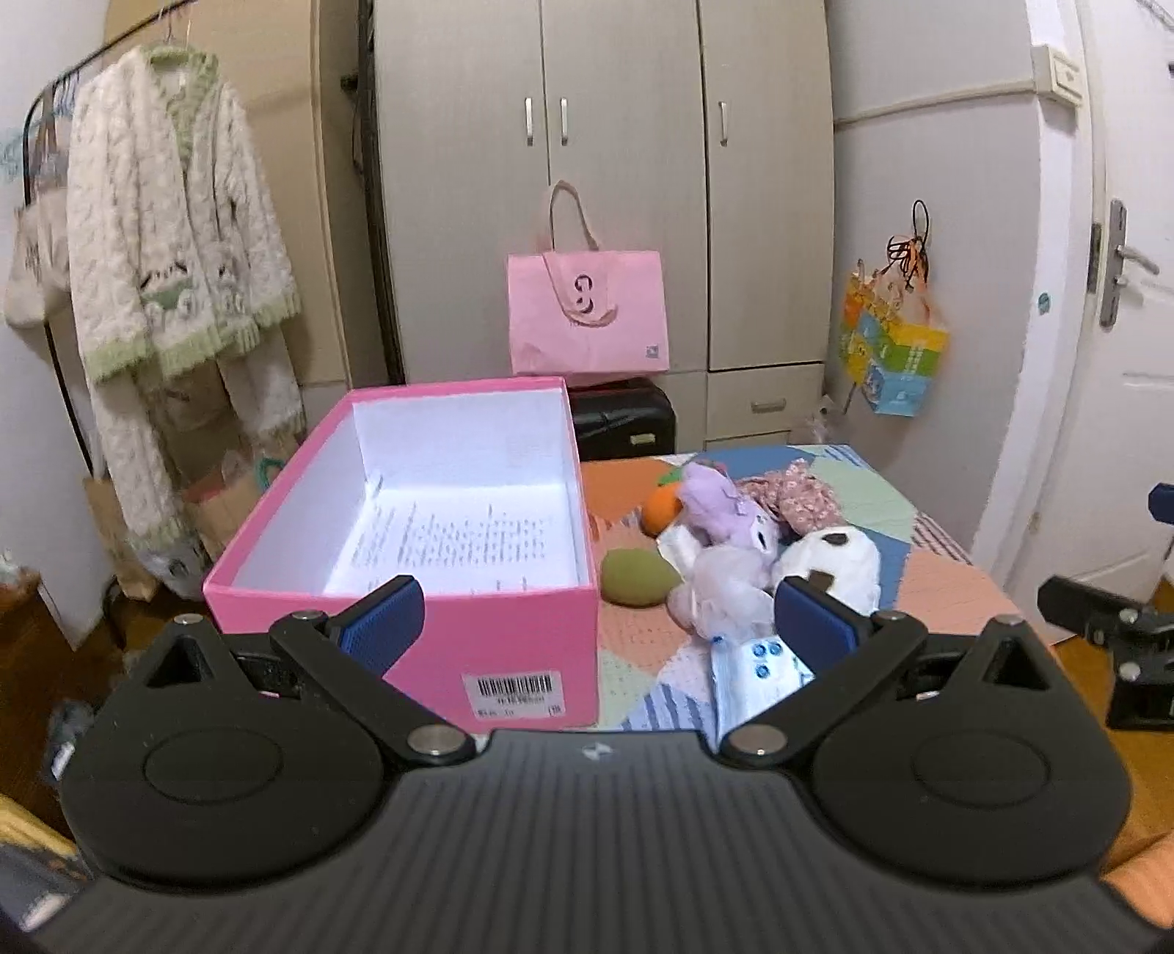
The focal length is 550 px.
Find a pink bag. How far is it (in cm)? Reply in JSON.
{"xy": [588, 319], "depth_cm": 106.9}
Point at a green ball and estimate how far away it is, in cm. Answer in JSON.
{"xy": [633, 577], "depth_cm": 36.8}
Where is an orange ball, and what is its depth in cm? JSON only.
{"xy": [662, 511], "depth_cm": 44.0}
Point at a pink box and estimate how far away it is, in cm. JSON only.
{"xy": [450, 485], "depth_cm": 52.1}
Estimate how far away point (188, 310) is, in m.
0.76
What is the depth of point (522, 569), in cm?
41.7
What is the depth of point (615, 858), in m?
0.04
